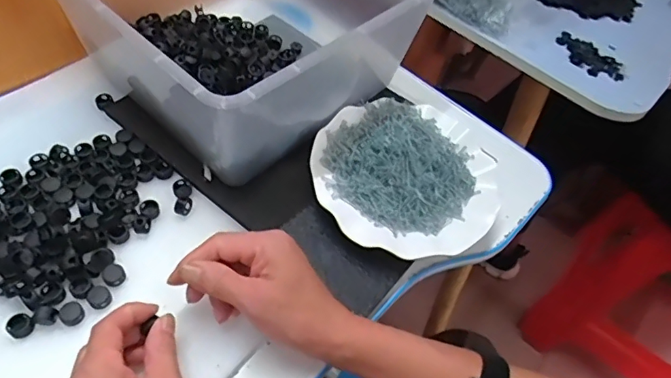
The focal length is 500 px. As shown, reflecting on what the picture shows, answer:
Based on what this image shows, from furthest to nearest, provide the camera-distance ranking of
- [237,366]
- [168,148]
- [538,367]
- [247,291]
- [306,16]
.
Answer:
[538,367], [306,16], [168,148], [237,366], [247,291]

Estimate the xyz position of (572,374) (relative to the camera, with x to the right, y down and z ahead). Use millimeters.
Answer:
(540, 424, 1139)

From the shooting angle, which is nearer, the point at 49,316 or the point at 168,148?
the point at 49,316

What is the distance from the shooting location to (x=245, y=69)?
548 mm

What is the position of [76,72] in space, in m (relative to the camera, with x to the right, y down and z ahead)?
(-0.276, -0.124, 0.535)

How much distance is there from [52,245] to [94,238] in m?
0.03

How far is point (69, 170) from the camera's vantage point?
0.47 metres

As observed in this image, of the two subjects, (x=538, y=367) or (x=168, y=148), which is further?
(x=538, y=367)

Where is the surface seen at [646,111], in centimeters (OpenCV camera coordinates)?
(33.7, -8.4, 54.2)

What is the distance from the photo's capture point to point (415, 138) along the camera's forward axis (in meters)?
0.51

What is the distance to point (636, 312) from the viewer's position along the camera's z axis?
4.095 feet

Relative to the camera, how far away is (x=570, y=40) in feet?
1.99

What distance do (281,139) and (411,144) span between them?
129 millimetres

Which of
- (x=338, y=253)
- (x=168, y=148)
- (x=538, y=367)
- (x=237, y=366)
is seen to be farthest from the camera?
(x=538, y=367)

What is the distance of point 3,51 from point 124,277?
0.29m

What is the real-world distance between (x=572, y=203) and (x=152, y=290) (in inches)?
44.48

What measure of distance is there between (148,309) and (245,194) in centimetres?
14.7

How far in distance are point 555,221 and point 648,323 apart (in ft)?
1.08

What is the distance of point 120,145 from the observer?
492 mm

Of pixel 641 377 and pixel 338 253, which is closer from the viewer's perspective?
pixel 338 253

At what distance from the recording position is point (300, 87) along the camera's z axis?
483 mm

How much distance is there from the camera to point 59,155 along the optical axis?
0.47 metres

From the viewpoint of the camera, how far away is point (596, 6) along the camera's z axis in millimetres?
685
